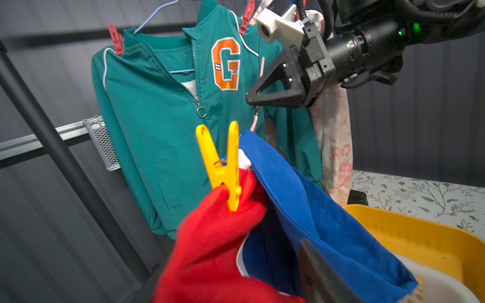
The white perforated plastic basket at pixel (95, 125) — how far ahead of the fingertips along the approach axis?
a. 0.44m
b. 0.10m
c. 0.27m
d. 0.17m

c.

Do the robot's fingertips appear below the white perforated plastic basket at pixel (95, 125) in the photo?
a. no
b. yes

b.

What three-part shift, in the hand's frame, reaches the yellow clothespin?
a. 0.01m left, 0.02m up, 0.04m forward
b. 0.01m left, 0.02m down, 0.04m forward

a.

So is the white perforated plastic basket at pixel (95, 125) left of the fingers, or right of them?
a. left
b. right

a.

